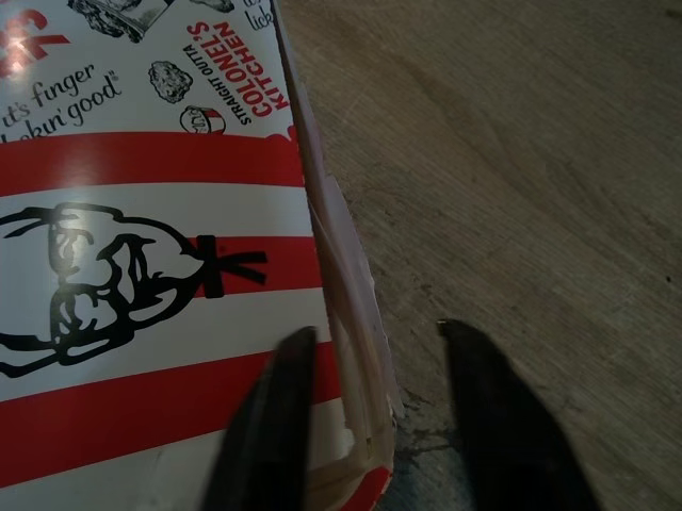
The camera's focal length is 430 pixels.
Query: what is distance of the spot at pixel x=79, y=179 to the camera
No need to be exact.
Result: approx. 11 centimeters
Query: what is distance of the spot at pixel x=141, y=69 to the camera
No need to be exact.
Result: approx. 12 centimeters
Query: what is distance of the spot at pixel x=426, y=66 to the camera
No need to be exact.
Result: approx. 24 centimeters
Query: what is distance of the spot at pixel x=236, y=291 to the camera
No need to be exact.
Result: approx. 11 centimeters
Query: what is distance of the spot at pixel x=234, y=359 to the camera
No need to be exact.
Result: approx. 10 centimeters
